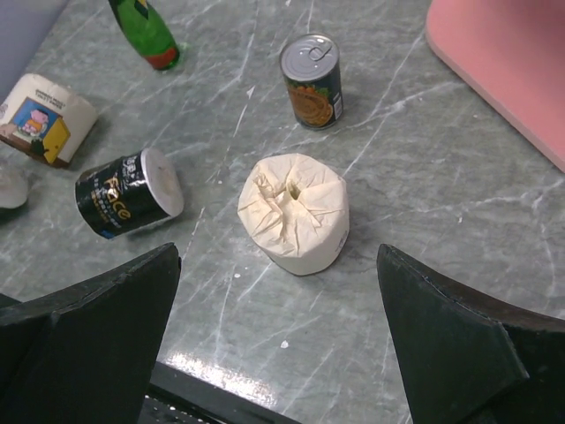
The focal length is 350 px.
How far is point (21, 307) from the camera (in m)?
0.08
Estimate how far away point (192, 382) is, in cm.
42.6
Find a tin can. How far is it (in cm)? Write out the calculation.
Pixel: (309, 59)
Opposite edges: (307, 35), (314, 128)
Size in the image = √((314 - 307)² + (128 - 35)²) = 93 px
Real size ≈ 12.1 cm
Depth = focal length × real size / size in the image = 350 × 12.1 / 93 = 45.5 cm
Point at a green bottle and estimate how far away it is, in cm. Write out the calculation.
Pixel: (146, 31)
Opposite edges: (129, 41), (162, 19)
Size in the image = √((162 - 129)² + (41 - 19)²) = 40 px
Real size ≈ 6.4 cm
Depth = focal length × real size / size in the image = 350 × 6.4 / 40 = 56.0 cm
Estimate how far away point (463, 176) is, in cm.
44.5
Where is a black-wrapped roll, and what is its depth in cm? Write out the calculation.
Pixel: (132, 192)
Opposite edges: (79, 210), (175, 177)
Size in the image = √((175 - 79)² + (210 - 177)²) = 102 px
Real size ≈ 12.7 cm
Depth = focal length × real size / size in the image = 350 × 12.7 / 102 = 43.6 cm
